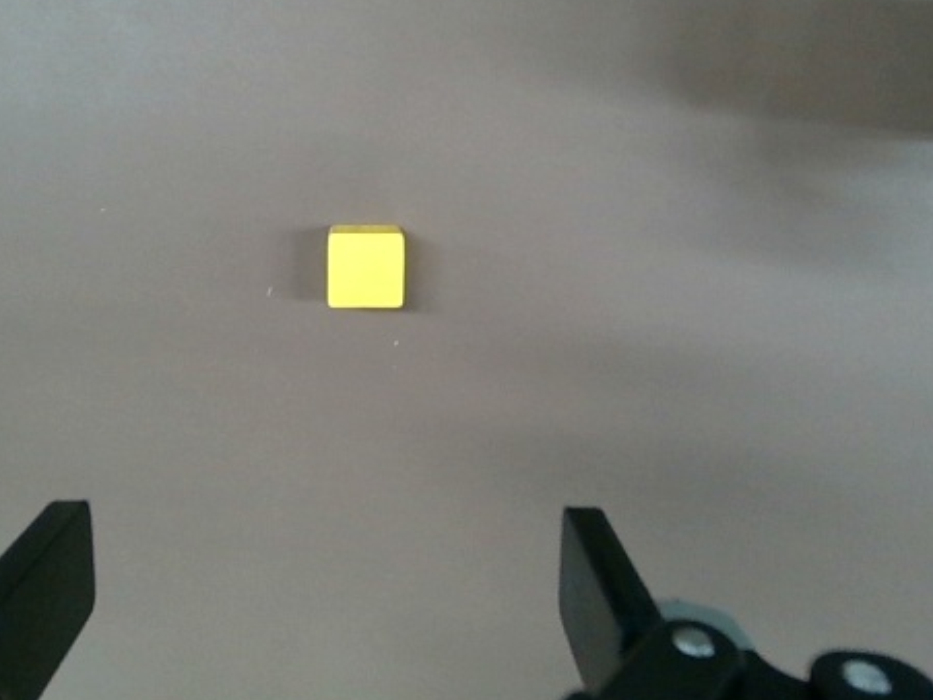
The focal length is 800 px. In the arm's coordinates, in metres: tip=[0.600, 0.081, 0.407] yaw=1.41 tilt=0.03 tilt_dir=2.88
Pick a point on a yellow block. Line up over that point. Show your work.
Yellow block: pixel (366, 255)
Where the gripper would land: (363, 278)
Gap right in the image: about 0.002 m
Gap up in the image: about 0.015 m
Image right, in the arm's axes = (cos(yaw), sin(yaw)) = (cos(1.41), sin(1.41)) = (0.160, 0.987)
Image up, in the arm's axes = (-sin(yaw), cos(yaw)) = (-0.987, 0.160)
Move = gap right * image right + gap up * image up = 0.002 * (0.160, 0.987) + 0.015 * (-0.987, 0.160) = (-0.014, 0.004) m
Target = tip + move = (0.600, 0.081) + (-0.014, 0.004) = (0.586, 0.085) m
Distance to move = sqrt((-0.014)^2 + 0.004^2) = 0.015 m
Lined up to begin with (within 0.02 m)? 0.015 < 0.02, so yes
